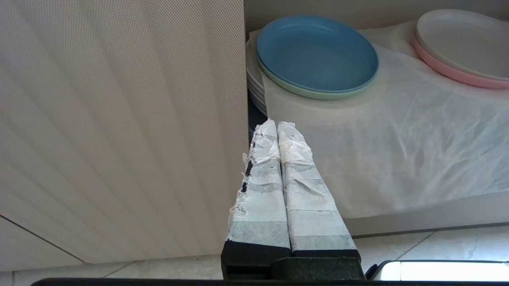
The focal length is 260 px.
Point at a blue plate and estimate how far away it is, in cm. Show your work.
Pixel: (316, 53)
Edges: (256, 51), (378, 64)
Size in pixels = sqrt((378 - 256)^2 + (64 - 51)^2) = 123 px
Real size ≈ 19.3 cm
Distance from the camera = focal length * real size / size in pixels = 260 * 19.3 / 123 = 40.8 cm
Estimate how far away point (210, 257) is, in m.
0.669
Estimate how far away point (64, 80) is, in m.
0.233
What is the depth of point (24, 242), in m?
0.487
